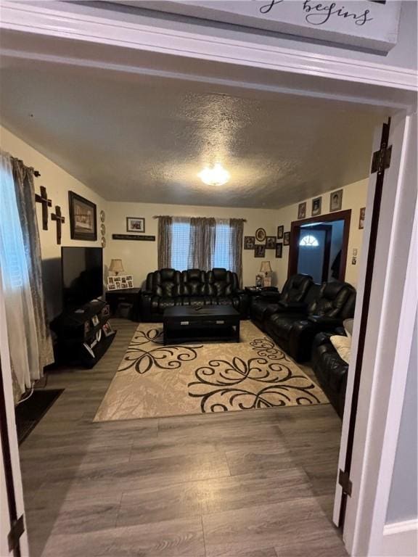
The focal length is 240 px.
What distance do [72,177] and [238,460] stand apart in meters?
3.96

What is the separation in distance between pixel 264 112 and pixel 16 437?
2320 millimetres

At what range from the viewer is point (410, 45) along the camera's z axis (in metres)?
0.75

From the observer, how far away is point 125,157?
8.85 ft

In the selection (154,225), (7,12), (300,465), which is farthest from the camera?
(154,225)

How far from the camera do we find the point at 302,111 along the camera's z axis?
1.69 metres

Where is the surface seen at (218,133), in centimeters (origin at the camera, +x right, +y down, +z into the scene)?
(8, -127, 209)

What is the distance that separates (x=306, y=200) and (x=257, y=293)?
2071mm

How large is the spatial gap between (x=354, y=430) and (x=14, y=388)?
8.45ft

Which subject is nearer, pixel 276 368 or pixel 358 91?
pixel 358 91

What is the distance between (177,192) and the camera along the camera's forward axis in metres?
4.29

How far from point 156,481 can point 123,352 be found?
1.95 meters

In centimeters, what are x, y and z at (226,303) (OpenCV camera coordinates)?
(34, 50, 477)

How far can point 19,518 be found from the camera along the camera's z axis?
3.26 ft

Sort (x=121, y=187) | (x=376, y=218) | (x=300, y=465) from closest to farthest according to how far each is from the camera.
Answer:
(x=376, y=218), (x=300, y=465), (x=121, y=187)

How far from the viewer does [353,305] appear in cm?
310

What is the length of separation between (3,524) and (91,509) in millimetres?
501

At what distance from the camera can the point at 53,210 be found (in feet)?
9.88

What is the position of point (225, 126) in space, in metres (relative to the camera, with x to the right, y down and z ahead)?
(0.13, -1.25, 1.97)

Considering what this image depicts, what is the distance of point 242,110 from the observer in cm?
173

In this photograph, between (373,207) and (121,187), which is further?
(121,187)

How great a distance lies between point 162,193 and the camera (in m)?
4.38

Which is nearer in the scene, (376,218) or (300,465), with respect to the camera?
(376,218)
